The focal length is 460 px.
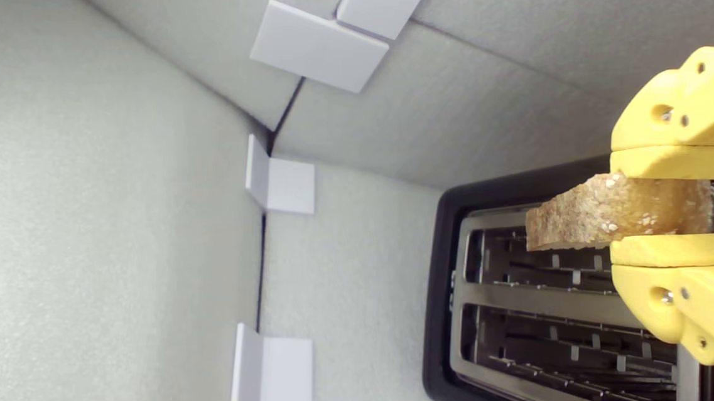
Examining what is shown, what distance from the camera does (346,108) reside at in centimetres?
56.0

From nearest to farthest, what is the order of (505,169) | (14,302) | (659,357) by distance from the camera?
1. (14,302)
2. (659,357)
3. (505,169)

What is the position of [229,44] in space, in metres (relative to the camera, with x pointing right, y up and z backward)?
(-0.129, 0.158, -0.478)

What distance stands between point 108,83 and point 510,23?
368mm

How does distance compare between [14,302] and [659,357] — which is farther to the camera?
[659,357]

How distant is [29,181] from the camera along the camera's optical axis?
316mm

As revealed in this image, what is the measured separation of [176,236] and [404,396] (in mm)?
316

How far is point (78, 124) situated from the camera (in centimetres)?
36.7

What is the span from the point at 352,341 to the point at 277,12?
364mm

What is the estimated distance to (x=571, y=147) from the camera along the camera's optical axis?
0.619 metres

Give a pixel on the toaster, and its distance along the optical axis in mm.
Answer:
[561,346], 467 mm

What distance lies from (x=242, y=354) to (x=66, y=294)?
18.1cm

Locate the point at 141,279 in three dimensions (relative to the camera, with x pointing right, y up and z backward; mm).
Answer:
(-168, -62, -365)

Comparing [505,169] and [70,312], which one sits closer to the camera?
[70,312]

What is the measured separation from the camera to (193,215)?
443 mm

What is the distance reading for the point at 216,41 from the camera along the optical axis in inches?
18.69

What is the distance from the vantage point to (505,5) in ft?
1.406

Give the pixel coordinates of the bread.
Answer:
(589, 220)

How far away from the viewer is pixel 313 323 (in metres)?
0.537
